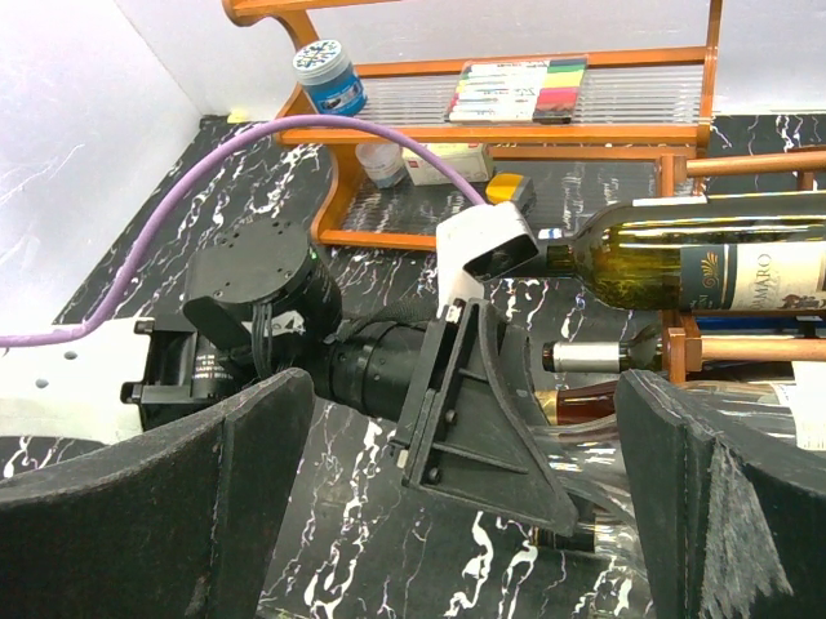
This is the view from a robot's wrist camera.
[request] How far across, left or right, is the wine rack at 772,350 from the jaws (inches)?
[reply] 6.5 in to the right
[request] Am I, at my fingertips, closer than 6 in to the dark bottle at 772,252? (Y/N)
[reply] N
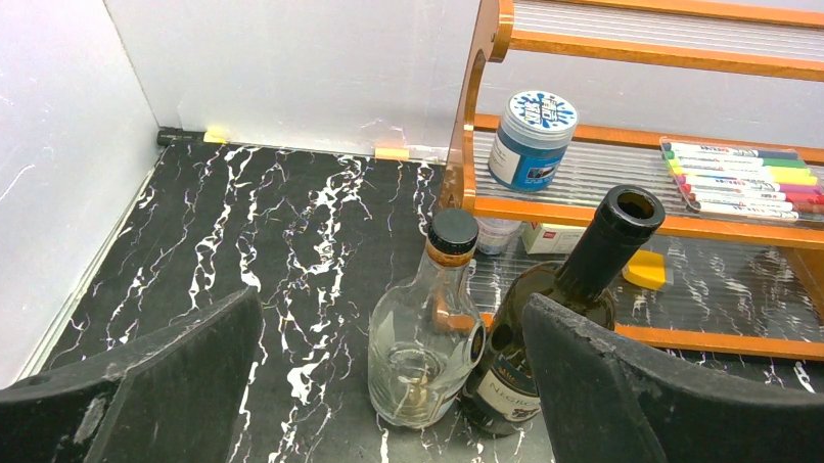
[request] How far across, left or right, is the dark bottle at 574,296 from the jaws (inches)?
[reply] 4.3 in to the right
